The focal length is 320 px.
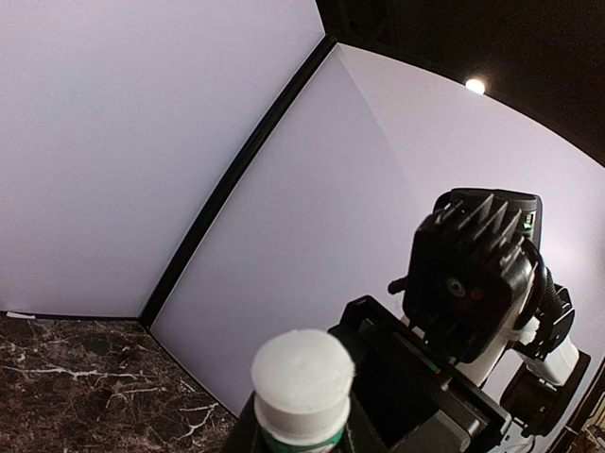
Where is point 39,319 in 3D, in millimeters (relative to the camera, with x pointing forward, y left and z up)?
(467, 487, -174)

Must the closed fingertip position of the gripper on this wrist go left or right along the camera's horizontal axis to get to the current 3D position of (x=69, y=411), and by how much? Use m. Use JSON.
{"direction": "left", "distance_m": 0.334}

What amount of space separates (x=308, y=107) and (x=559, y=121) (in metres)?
2.355

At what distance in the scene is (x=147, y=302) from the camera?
804 mm

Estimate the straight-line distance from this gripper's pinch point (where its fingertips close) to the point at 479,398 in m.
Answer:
0.082

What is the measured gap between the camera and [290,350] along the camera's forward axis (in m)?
0.064

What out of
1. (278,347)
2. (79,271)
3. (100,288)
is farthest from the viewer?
(100,288)

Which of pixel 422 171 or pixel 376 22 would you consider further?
pixel 376 22

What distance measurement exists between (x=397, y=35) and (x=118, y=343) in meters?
2.930

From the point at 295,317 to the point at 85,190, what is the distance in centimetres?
50.6

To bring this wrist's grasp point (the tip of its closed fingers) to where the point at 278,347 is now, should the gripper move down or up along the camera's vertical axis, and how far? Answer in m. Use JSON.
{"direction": "up", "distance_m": 0.029}

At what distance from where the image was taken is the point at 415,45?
2365mm

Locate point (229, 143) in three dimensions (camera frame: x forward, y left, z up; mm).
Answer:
(770, 161, 207)

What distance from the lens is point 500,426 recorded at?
100 mm

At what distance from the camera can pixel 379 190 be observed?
2.310 feet

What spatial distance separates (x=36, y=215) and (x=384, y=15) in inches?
110.69

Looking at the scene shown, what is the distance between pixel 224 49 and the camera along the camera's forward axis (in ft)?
1.943

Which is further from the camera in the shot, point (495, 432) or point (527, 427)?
point (527, 427)

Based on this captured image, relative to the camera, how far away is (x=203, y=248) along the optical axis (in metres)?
0.820

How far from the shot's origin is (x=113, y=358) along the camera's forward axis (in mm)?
538

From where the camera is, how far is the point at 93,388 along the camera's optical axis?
0.424 m

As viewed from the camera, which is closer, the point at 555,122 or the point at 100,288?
the point at 100,288

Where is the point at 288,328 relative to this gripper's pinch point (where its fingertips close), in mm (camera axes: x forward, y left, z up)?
(610, 16, -172)

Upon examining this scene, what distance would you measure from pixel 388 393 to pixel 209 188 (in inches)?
29.23

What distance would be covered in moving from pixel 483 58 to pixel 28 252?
2.822m

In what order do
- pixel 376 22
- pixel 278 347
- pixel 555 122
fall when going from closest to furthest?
pixel 278 347, pixel 555 122, pixel 376 22

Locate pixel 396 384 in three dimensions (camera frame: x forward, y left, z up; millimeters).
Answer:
(121, -43, -66)
